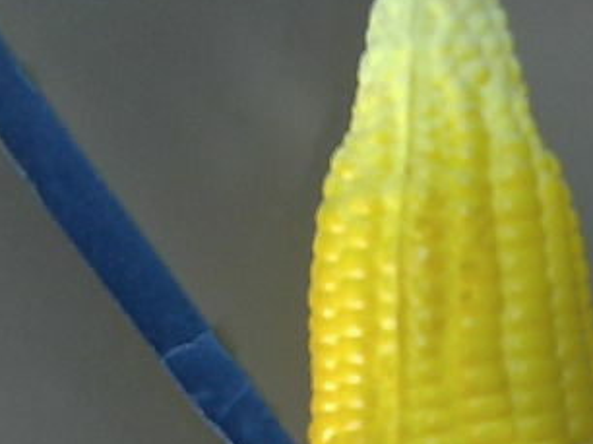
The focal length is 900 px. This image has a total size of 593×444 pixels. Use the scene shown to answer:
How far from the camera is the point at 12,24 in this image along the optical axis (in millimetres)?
153

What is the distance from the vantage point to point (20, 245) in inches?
6.11

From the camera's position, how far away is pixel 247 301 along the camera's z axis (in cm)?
16.0

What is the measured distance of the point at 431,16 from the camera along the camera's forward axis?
13.1 cm

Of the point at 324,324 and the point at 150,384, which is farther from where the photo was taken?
the point at 150,384

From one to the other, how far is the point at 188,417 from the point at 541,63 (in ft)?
0.30

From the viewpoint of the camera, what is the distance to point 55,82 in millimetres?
154

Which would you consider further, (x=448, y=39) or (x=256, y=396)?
(x=256, y=396)

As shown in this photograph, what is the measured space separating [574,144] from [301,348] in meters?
0.06

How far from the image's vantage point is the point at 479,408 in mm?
122

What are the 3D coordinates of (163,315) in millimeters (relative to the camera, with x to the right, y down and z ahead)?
(-23, 16, 158)

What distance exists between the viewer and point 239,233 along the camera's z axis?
0.16 meters

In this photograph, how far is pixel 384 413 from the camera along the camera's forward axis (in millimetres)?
125

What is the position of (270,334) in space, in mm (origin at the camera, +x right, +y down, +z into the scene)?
(-5, 20, 161)

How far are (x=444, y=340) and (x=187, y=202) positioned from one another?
0.06 metres

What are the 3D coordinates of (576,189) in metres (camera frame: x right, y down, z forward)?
(0.053, -0.006, 0.166)

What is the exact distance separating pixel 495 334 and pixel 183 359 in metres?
0.06

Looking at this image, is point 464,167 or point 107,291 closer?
point 464,167

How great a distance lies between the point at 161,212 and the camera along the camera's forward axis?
0.516 feet

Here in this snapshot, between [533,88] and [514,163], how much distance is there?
0.136 ft

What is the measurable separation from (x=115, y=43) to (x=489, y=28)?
62mm
